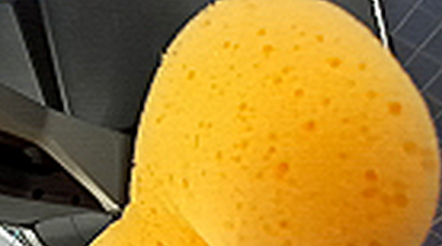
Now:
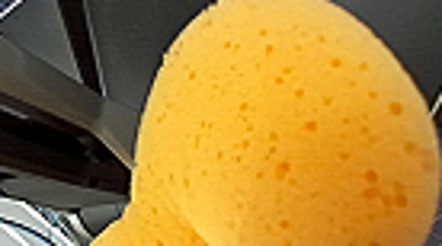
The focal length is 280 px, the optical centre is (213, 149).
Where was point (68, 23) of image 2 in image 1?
[29, 38]
